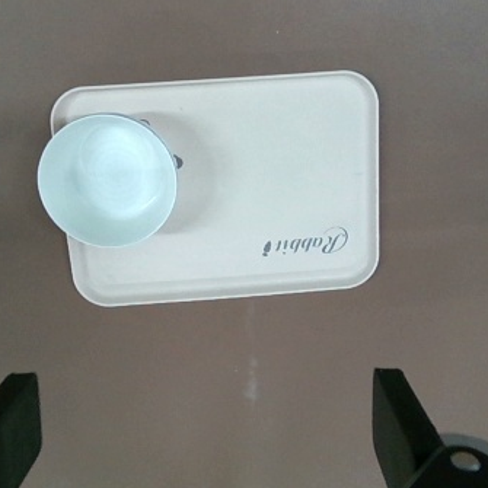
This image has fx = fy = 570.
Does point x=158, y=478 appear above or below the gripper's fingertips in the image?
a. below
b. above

a

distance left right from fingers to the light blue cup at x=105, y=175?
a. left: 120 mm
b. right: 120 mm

a

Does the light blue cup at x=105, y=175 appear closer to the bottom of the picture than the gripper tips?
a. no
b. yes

a

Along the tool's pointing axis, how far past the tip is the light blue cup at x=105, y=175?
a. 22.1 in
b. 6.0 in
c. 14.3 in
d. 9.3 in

c

